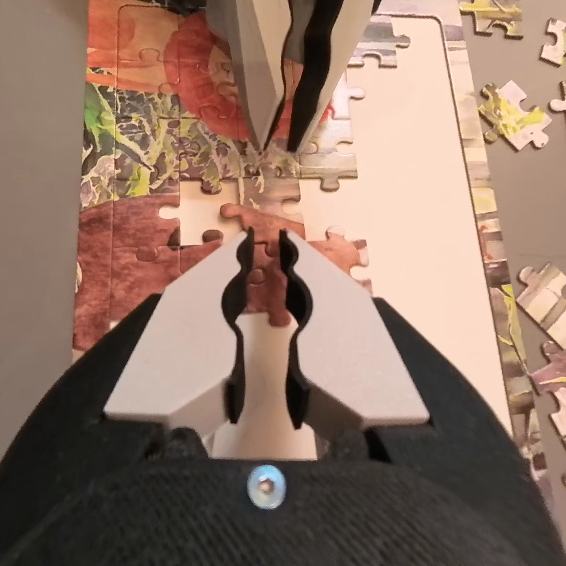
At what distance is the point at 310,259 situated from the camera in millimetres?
110

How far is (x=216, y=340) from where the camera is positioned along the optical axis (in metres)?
0.080

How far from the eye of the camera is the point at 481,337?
0.172 meters

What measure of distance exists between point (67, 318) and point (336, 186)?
5.73 inches

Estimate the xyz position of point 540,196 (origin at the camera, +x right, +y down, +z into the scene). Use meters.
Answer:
(0.144, -0.050, 0.187)

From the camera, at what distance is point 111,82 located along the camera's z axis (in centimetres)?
16.1

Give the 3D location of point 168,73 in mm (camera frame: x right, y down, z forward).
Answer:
(-63, -114, 165)

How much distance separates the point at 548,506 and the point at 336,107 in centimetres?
22.1

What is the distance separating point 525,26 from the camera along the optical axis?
0.658 feet

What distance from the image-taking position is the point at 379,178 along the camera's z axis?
175 millimetres

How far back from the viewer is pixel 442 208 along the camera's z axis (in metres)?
0.178

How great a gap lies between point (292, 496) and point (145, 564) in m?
0.021

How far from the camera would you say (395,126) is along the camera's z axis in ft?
0.591

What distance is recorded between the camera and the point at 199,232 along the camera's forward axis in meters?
0.159

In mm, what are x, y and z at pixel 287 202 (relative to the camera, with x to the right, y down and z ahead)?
(2, -43, 166)

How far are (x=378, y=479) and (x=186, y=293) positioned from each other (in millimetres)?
65
